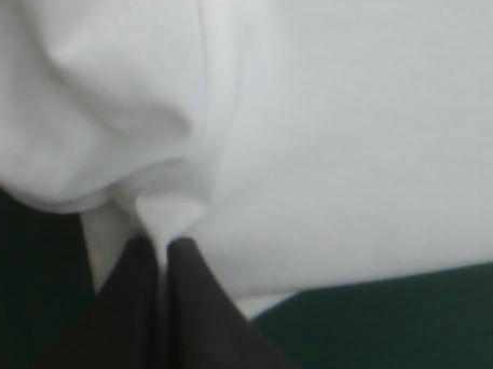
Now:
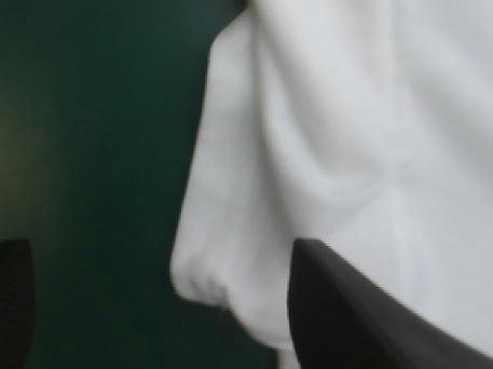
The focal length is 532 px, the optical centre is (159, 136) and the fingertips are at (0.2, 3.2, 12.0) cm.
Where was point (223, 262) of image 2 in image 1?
out of view
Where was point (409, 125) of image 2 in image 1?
out of view
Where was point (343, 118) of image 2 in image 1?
out of view
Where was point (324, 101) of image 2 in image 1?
out of view
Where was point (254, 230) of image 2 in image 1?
[5, 30]
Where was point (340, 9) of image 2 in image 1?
out of view
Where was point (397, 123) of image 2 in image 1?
out of view
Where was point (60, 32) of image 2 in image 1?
out of view
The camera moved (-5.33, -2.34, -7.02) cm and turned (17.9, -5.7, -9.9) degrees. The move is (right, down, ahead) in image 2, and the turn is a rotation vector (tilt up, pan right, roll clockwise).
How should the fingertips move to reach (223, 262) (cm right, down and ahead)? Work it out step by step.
Match in image 1: out of view, so can't triangulate
Depth ≈ 19.0 cm
Right of the camera = (x − centre x) × depth / focal length = (223 − 159) × 19.0 / 532 = 2.3 cm
Down from the camera = (y − centre y) × depth / focal length = (262 − 136) × 19.0 / 532 = 4.5 cm
Offset = (right, down, depth) − fingertips = (2.3, 4.5, 19.0) − (0.2, 3.2, 12.0) = (2.1, 1.3, 7.0) cm
Between the fingers? no
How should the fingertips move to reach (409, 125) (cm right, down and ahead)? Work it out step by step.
Match in image 1: out of view, so can't triangulate
Depth ≈ 16.9 cm
Right of the camera = (x − centre x) × depth / focal length = (409 − 159) × 16.9 / 532 = 7.9 cm
Down from the camera = (y − centre y) × depth / focal length = (125 − 136) × 16.9 / 532 = -0.3 cm
Offset = (right, down, depth) − fingertips = (7.9, -0.3, 16.9) − (0.2, 3.2, 12.0) = (7.7, -3.5, 4.9) cm
Between the fingers? no
